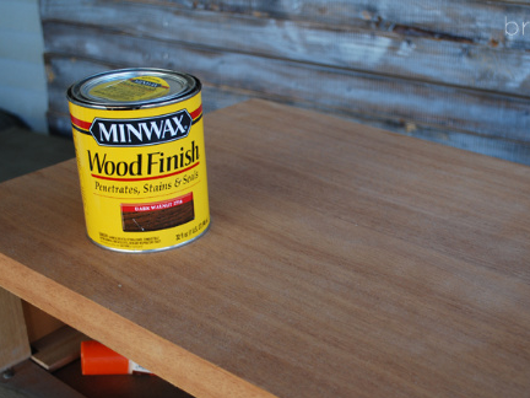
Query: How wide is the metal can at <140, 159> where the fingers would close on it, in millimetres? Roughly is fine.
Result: Approximately 98 millimeters.
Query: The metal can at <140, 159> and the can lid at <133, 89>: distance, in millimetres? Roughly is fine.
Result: Best guess: 63 millimeters.
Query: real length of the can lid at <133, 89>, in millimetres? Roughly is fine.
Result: Maybe 105 millimeters.
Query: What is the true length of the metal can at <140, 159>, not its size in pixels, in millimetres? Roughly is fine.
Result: Estimated 142 millimeters.
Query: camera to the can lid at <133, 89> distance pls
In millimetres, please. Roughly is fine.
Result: I'd say 799 millimeters.
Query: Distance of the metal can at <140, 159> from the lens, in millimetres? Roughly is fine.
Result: The camera is 774 millimeters from the metal can at <140, 159>.
